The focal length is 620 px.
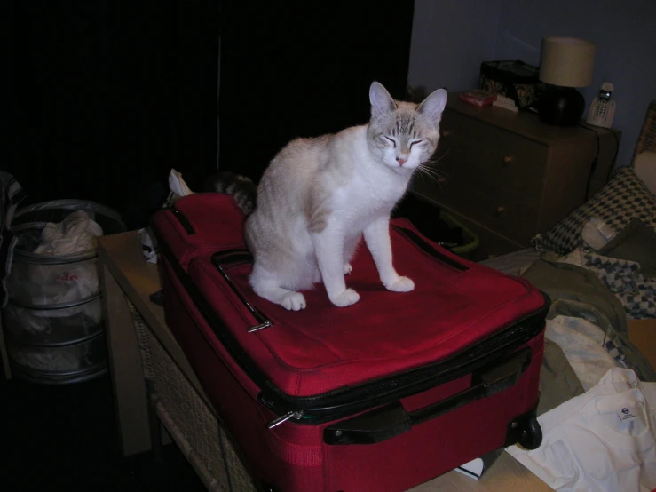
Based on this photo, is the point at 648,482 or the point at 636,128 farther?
the point at 636,128

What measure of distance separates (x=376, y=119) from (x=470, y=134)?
171cm

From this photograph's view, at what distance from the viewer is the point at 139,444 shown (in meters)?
1.81

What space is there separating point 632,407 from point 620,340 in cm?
35

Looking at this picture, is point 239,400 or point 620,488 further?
point 620,488

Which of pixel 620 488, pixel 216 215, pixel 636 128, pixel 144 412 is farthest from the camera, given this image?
pixel 636 128

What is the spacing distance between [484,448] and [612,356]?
67 centimetres

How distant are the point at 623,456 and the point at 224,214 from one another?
930mm

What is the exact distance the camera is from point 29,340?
6.61 feet

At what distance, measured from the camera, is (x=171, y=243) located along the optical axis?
1186 millimetres

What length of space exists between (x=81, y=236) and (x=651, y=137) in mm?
2098

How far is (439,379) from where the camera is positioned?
834 millimetres

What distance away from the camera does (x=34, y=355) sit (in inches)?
80.8

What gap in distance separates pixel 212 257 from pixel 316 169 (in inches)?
9.6

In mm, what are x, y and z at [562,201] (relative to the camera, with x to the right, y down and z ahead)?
(960, -184, 2523)

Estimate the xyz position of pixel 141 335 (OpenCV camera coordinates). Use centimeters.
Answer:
(-48, 23, 159)

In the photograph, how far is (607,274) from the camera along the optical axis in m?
1.74

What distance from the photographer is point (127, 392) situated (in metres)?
1.68

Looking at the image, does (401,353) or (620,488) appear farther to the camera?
(620,488)

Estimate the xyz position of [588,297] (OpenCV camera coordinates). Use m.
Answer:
(0.64, 0.13, 1.52)

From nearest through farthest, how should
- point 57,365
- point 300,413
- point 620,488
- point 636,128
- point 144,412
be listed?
point 300,413 < point 620,488 < point 144,412 < point 57,365 < point 636,128

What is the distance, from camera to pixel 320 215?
1043 millimetres

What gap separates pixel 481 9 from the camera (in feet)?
9.87
